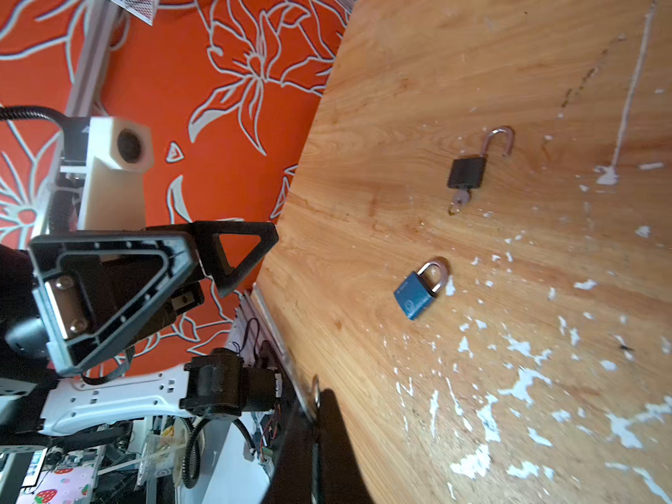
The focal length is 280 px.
Question: From this vantage point, how far off is point <486, 308>? Answer in a sentence.
Answer: It's 26.4cm away.

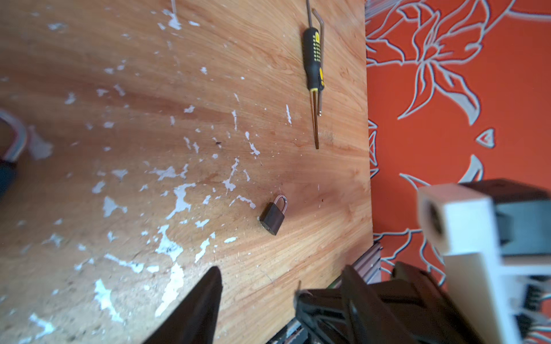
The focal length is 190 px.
Question: From this vantage point, how far off is point <167, 77>? Answer in a sentence.
Answer: It's 17.9cm away.

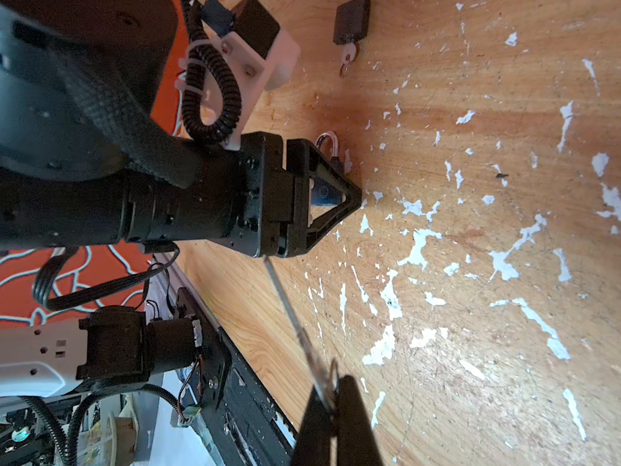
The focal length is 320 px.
Question: From this vantage point, how far off is point <508, 12>? Answer in a sentence.
Answer: It's 16.7cm away.

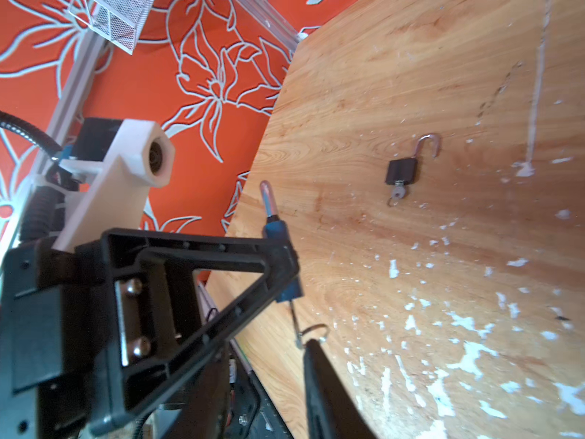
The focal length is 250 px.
Question: From this vantage point, how far off is point <329, 202>? Answer in a sentence.
Answer: It's 40.5cm away.

